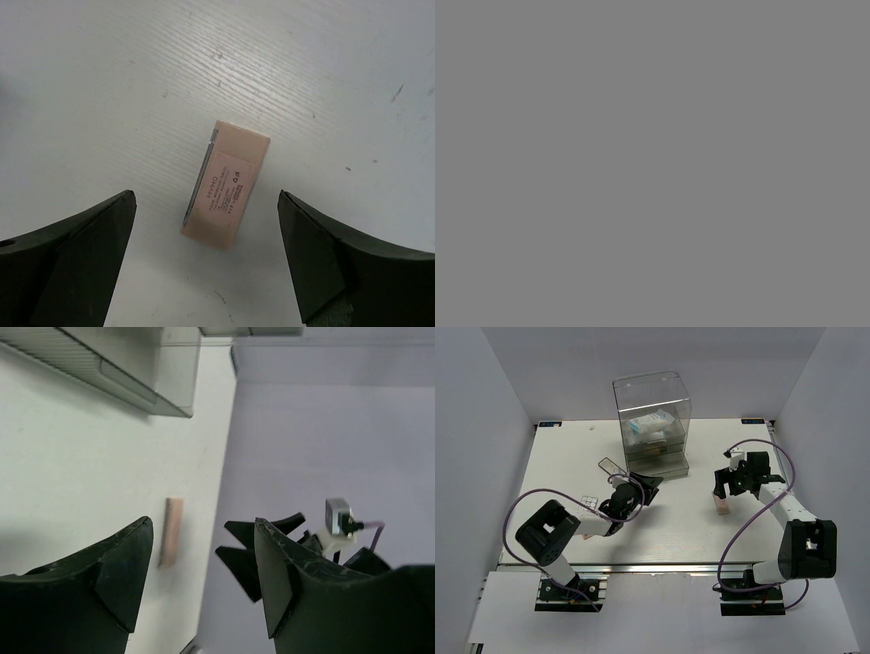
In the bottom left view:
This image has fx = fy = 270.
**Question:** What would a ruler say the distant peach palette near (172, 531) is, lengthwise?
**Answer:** Best guess, 0.103 m.

